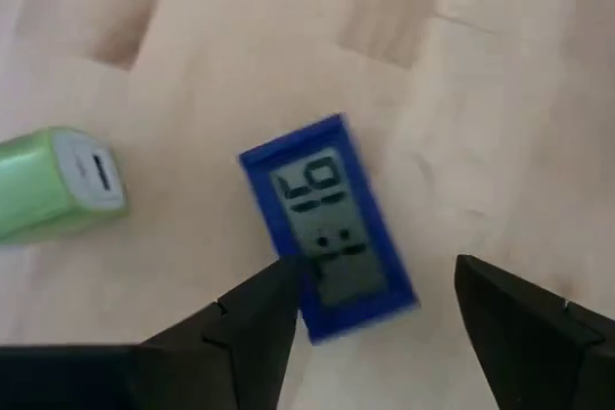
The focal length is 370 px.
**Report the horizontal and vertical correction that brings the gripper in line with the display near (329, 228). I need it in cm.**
Slide 1.4 centimeters to the left and 1.1 centimeters up.

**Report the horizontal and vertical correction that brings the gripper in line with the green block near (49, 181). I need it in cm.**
Slide 9.5 centimeters to the left and 2.6 centimeters up.

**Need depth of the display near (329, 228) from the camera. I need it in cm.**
11.1 centimeters or so.

